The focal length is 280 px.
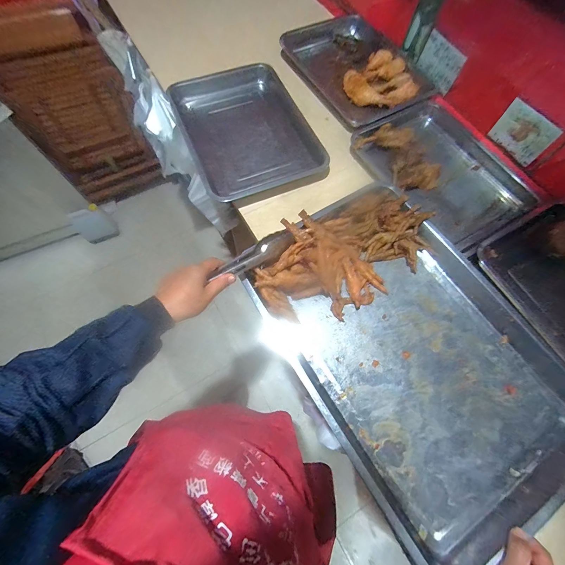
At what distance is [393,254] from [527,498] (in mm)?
435

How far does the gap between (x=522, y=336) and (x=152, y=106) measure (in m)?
1.110

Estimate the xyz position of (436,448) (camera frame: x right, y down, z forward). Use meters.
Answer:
(0.254, 0.273, 0.464)

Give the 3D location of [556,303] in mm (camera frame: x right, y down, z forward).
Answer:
(543, 42, 557)

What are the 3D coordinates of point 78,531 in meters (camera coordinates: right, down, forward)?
(-0.129, 0.158, 0.178)

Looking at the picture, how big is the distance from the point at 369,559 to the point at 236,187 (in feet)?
4.989

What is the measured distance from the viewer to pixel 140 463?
0.854ft

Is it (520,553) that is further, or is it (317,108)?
(317,108)

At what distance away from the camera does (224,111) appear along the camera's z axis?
0.752 metres

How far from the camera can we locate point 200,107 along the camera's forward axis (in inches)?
29.30

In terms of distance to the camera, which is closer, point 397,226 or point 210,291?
point 210,291

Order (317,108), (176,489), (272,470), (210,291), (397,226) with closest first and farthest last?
1. (176,489)
2. (272,470)
3. (210,291)
4. (397,226)
5. (317,108)

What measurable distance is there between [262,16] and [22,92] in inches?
39.66

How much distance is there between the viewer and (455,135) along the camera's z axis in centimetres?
71.5

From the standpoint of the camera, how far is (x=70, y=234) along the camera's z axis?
1496 millimetres

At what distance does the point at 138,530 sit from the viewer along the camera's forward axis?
197mm

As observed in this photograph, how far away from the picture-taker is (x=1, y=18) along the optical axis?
98.7 centimetres

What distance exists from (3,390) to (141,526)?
0.727ft

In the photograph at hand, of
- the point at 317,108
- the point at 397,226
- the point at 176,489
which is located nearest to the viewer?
the point at 176,489

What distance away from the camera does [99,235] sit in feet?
5.042

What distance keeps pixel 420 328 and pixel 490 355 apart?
0.438ft

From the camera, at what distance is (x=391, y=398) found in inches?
19.27

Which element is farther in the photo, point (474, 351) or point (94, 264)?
point (94, 264)
